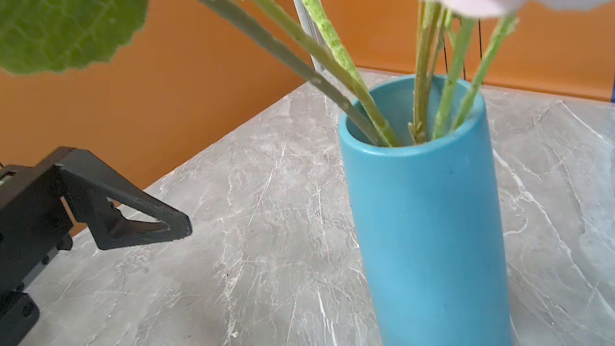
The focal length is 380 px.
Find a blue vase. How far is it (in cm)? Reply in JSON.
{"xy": [423, 192], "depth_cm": 16.7}
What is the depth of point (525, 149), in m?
0.483
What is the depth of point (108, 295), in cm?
47.5
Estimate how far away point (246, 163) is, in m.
0.640
